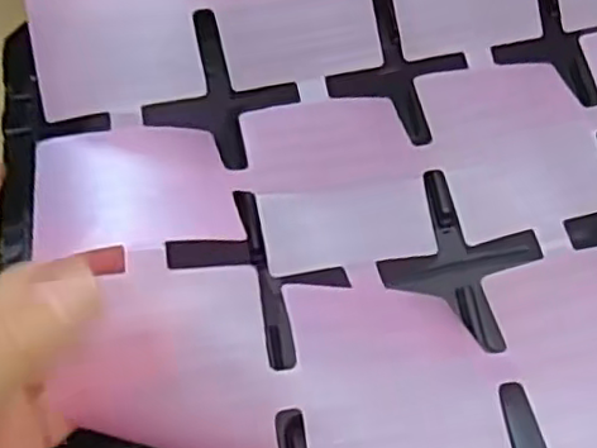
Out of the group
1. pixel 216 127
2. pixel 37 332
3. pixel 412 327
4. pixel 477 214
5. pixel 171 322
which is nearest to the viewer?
pixel 37 332

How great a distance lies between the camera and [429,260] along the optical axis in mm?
320

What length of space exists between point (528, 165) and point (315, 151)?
95 mm

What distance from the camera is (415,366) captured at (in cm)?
28.1

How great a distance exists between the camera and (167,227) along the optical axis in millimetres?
294

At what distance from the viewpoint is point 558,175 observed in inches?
13.01

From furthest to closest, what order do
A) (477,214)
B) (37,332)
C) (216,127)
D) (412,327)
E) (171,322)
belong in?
(216,127)
(477,214)
(412,327)
(171,322)
(37,332)

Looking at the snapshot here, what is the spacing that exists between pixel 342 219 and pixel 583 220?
104 mm

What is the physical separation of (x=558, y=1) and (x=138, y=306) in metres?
0.25

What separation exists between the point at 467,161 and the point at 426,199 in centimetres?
2.7

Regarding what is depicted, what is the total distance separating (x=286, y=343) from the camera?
27.4 centimetres

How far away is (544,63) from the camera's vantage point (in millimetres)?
361

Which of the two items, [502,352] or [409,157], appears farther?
[409,157]

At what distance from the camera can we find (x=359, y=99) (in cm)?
36.7

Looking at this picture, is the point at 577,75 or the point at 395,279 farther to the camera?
the point at 577,75

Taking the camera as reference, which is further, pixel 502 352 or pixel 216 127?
pixel 216 127

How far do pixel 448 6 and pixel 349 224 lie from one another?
0.12 m

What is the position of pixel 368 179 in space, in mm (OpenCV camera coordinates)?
(31, -20, 337)

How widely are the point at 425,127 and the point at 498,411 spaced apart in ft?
0.45

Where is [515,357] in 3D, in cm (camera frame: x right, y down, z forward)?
(8.3, 5.1, 28.5)

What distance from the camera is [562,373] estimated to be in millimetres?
277

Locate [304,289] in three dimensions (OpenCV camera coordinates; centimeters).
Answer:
(0.3, 2.5, 29.5)

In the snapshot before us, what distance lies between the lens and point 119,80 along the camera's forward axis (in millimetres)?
365
